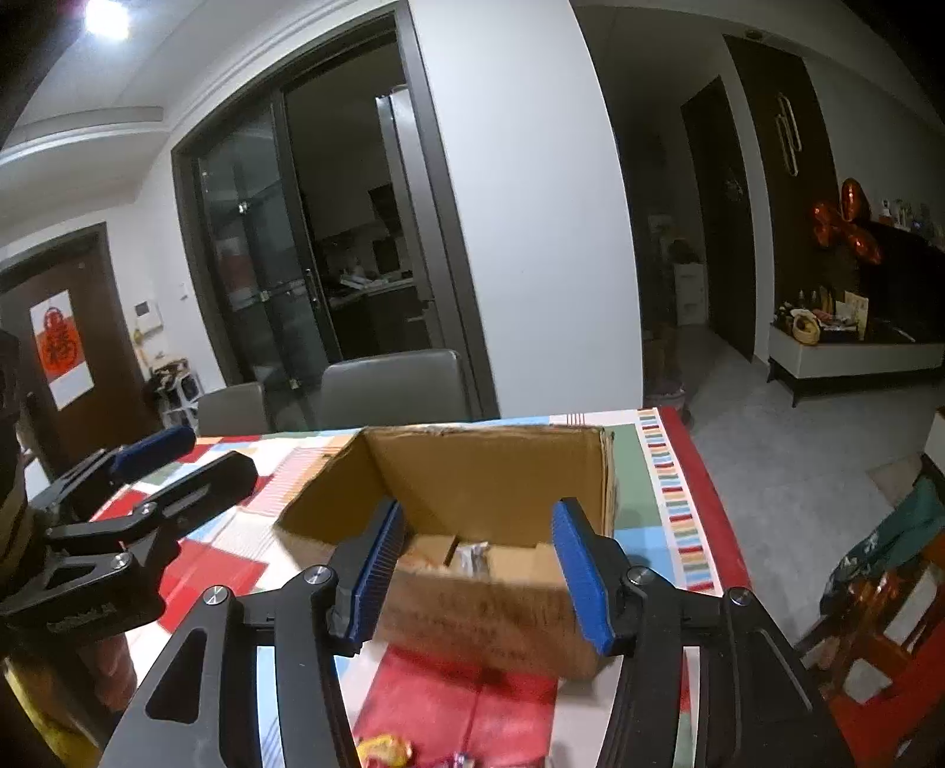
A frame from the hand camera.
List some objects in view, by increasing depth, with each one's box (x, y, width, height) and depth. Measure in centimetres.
1. cardboard box: [275, 426, 340, 253]; 32.5 cm
2. gray chair: [319, 349, 151, 80]; 72.6 cm
3. gray chair: [197, 382, 76, 55]; 86.0 cm
4. glass sliding door: [197, 102, 141, 328]; 155.5 cm
5. brown wooden door: [682, 78, 73, 282]; 178.9 cm
6. white drawer cabinet: [674, 263, 33, 63]; 278.2 cm

